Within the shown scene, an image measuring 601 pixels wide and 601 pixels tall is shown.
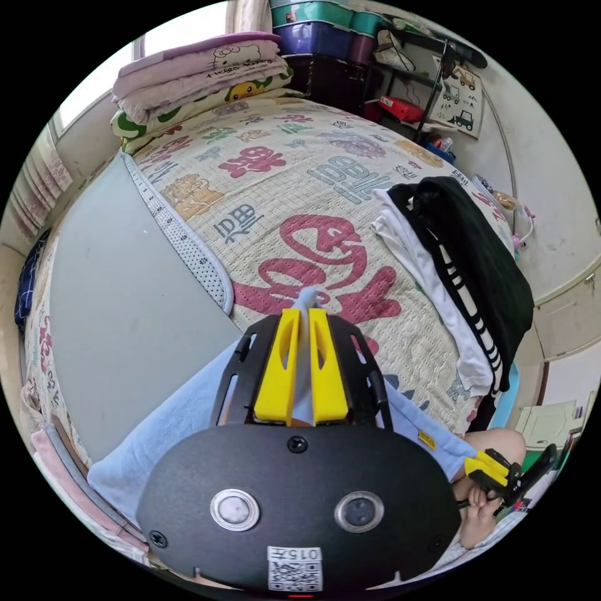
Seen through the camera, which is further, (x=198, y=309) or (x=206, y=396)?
(x=198, y=309)

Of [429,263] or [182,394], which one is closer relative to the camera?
[182,394]

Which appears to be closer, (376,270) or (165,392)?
(165,392)

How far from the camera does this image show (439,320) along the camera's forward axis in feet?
0.787

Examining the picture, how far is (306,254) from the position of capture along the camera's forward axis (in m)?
0.250

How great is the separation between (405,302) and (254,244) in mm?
248

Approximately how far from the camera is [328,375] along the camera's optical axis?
0.076m

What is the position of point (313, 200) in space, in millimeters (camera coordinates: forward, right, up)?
(285, 22, 191)

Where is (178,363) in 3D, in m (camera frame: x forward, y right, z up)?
(0.176, -0.150, -0.069)

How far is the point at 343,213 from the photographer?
0.920 feet

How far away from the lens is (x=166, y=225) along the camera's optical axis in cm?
24.0

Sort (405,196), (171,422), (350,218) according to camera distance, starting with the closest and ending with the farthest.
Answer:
(171,422) < (405,196) < (350,218)

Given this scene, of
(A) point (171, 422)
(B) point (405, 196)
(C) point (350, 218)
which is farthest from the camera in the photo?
(C) point (350, 218)

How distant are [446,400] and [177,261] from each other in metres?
0.470

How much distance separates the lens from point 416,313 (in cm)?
24.3

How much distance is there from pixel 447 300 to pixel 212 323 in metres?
0.349

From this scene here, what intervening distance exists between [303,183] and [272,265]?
19.9 centimetres

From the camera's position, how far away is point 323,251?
254 mm

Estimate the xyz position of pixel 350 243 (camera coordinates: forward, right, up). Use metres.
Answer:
(0.263, 0.078, 0.101)

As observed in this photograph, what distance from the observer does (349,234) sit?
0.267 m

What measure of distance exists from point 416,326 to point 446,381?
110 millimetres

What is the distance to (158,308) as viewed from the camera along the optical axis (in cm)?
19.5

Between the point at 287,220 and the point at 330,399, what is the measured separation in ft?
0.887
